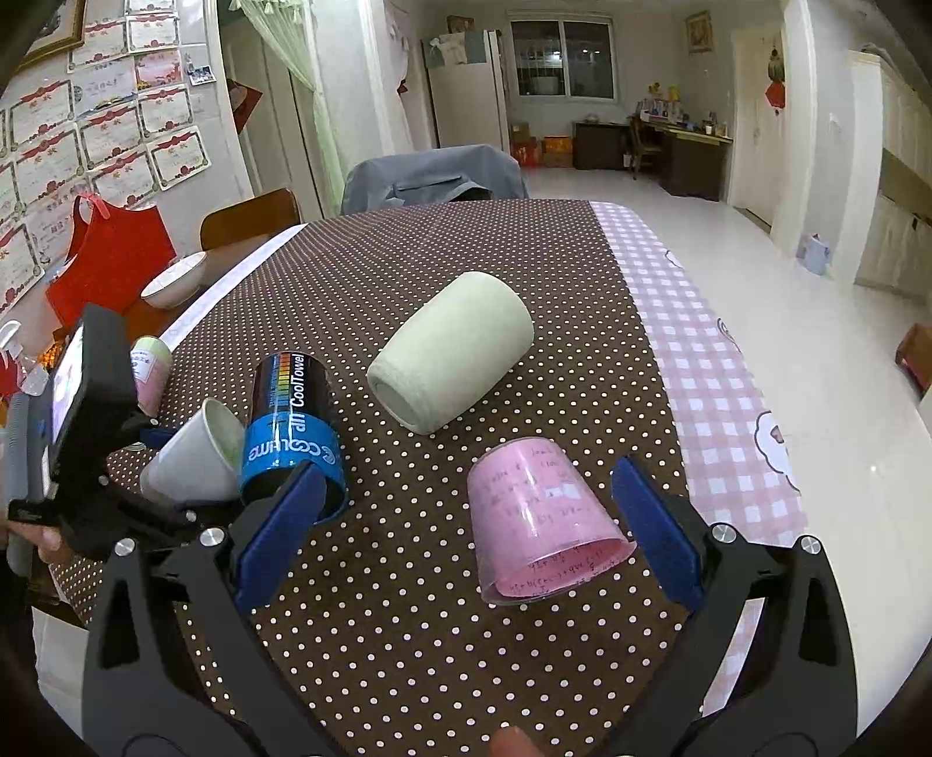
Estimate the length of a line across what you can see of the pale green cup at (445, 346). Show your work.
True size ≈ 7.2 cm
Opposite edges: (413, 314), (490, 391)
Size in pixels = √((490 - 413)² + (391 - 314)²) = 109 px
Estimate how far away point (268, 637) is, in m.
0.136
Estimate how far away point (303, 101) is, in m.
1.656
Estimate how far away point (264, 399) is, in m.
0.198
